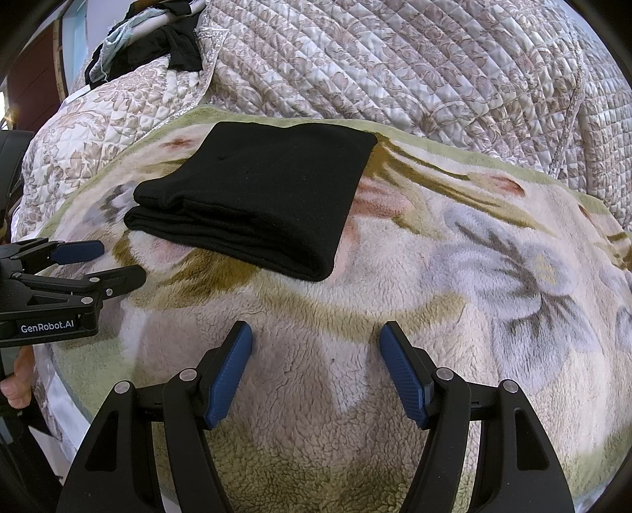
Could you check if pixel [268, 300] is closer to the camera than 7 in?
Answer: Yes.
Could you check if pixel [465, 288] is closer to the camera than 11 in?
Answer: Yes.
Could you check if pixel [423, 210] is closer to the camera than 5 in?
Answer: No.
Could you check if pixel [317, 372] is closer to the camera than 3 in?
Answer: No.
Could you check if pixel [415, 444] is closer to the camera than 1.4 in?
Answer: No.
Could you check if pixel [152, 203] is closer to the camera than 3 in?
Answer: No.
